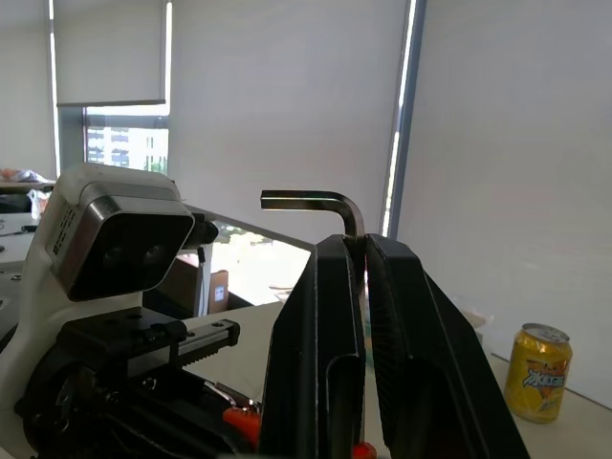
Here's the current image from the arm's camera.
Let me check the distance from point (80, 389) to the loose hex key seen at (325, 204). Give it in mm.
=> 103
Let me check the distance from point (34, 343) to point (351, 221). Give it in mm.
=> 118
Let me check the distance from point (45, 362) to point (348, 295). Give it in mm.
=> 121
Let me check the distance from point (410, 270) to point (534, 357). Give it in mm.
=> 510
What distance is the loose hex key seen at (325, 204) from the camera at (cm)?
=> 10.5
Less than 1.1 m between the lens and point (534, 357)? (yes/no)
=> yes
